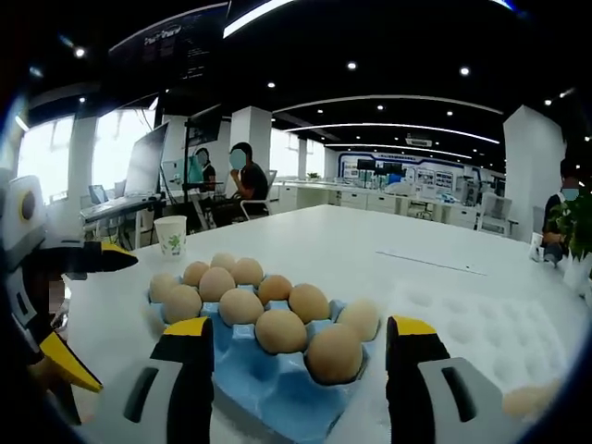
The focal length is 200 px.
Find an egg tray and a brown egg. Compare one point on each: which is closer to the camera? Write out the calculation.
Egg tray: pixel (274, 388), depth ~ 9.9 cm
Brown egg: pixel (307, 301), depth ~ 17.1 cm
Depths: 9.9 < 17.1
Closer: egg tray
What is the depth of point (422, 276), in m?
0.302
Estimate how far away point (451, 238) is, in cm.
53.4
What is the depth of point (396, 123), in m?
4.137
